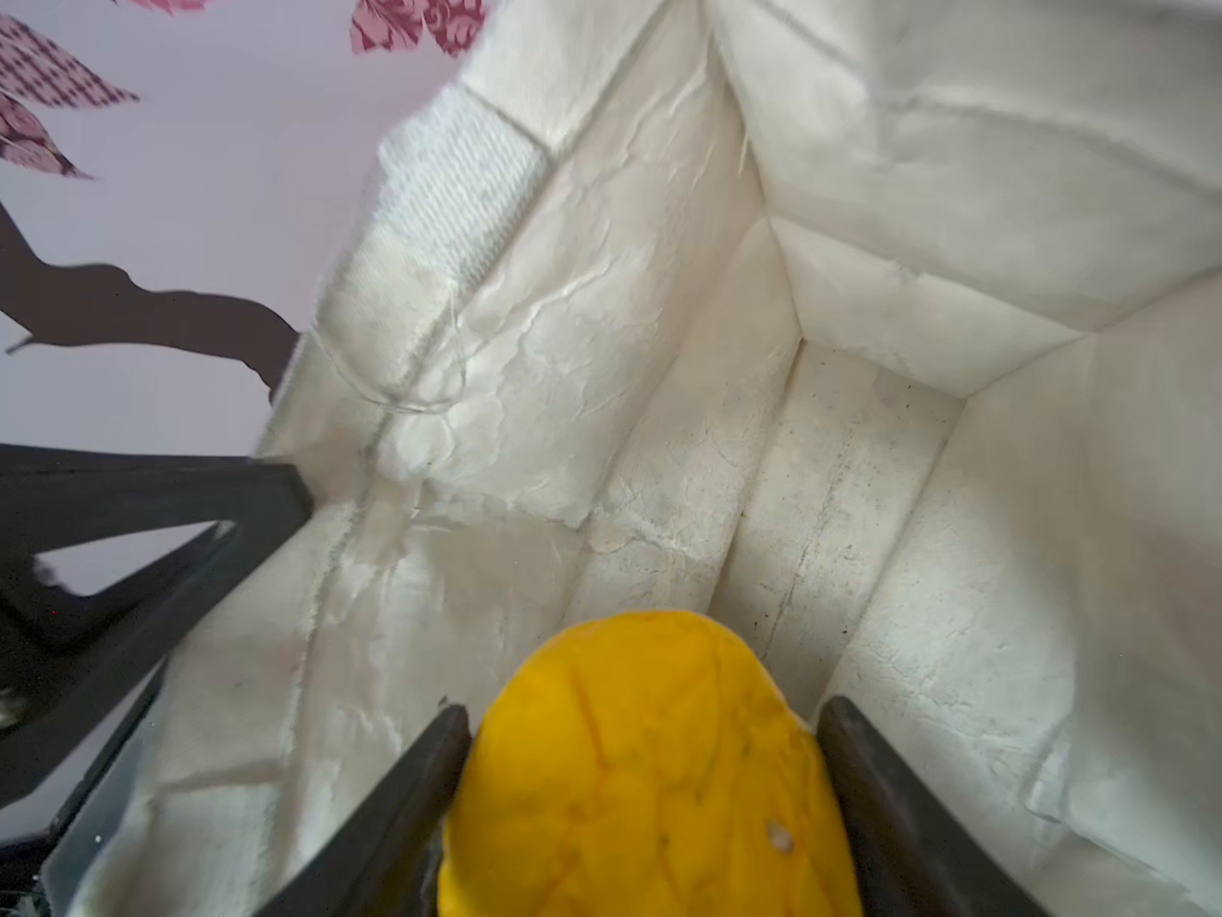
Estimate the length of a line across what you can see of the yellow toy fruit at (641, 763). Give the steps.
Physical size: about 5.6 cm
Endpoints: (467, 763), (823, 763)
Apparent size = 823 - 467 = 356 px
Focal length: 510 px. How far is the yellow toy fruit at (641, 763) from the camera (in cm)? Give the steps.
Depth = focal length * physical size / apparent size = 510 * 5.6 / 356 = 8.0 cm
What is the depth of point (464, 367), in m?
0.151
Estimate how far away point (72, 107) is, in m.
0.323
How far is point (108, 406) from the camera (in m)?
0.399
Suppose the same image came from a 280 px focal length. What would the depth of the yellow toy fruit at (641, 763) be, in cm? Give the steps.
Depth = focal length * physical size / apparent size = 280 * 5.6 / 356 = 4.4 cm
